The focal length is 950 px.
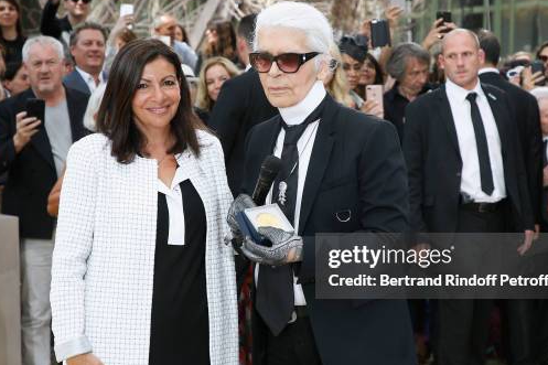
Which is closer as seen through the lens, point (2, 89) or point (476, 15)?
point (2, 89)

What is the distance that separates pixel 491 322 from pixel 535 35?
691 centimetres

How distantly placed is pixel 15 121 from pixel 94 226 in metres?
3.08

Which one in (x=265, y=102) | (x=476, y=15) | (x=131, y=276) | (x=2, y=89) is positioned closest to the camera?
(x=131, y=276)

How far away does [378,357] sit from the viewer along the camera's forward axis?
3.06 meters

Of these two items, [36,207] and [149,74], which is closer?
[149,74]

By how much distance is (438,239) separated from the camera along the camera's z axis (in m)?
5.80

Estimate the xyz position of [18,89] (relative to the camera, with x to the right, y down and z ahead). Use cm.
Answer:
(-202, -73, 747)

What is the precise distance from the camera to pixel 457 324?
18.9 feet

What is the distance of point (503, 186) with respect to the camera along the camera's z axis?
5787 mm

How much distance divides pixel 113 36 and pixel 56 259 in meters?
5.86

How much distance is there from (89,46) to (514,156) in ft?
11.5

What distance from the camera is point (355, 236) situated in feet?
9.83

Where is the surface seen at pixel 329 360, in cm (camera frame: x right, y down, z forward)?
(17, 56, 302)

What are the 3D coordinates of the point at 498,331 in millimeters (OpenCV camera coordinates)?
(1701, 1126, 7218)

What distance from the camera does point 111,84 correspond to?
314cm

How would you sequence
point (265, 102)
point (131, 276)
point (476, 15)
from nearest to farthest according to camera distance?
point (131, 276), point (265, 102), point (476, 15)

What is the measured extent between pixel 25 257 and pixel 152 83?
10.2 feet

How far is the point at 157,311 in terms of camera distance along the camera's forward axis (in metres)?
3.08

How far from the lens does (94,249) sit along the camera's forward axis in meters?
3.06

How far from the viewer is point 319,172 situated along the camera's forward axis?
120 inches

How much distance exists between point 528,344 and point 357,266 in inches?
155
